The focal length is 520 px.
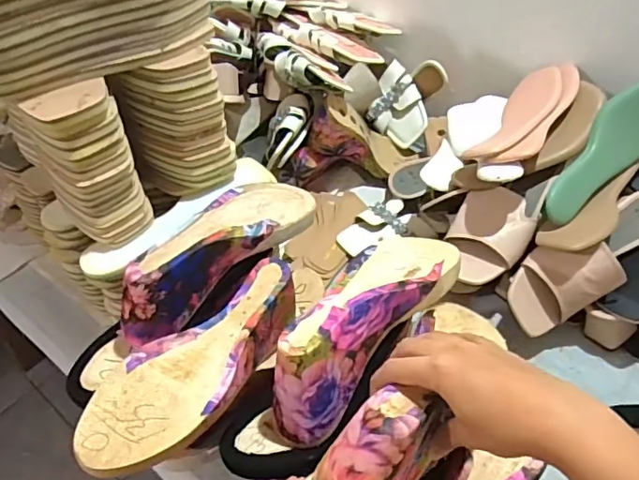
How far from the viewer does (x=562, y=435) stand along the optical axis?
290 mm

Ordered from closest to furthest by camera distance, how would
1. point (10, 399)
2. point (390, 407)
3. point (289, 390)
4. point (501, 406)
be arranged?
point (501, 406)
point (390, 407)
point (289, 390)
point (10, 399)

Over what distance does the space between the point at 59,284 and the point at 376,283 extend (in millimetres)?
501

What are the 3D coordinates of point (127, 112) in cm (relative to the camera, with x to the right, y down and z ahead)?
(-21.6, -14.3, 59.1)

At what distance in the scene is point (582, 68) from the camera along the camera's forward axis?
74.1 cm

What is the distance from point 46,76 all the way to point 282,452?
392 mm

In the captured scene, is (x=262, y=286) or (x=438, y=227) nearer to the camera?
(x=262, y=286)

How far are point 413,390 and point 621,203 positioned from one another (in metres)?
0.46

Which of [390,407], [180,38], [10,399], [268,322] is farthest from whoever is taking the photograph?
[10,399]

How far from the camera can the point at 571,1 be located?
71.9cm

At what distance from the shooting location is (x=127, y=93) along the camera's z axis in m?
0.57

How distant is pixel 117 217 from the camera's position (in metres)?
0.56

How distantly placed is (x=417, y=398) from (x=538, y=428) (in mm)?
90

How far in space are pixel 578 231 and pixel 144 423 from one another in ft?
1.72

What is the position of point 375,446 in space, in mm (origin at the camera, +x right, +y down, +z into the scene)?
(36, 132, 336)

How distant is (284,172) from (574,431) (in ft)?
2.04

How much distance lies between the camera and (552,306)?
0.65 metres

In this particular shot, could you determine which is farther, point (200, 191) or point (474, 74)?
point (474, 74)

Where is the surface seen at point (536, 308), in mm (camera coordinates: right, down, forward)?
(270, 86, 651)

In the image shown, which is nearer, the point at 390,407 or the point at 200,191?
the point at 390,407

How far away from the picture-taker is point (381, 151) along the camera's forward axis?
2.965 feet

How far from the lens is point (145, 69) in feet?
1.74

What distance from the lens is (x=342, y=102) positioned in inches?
31.82
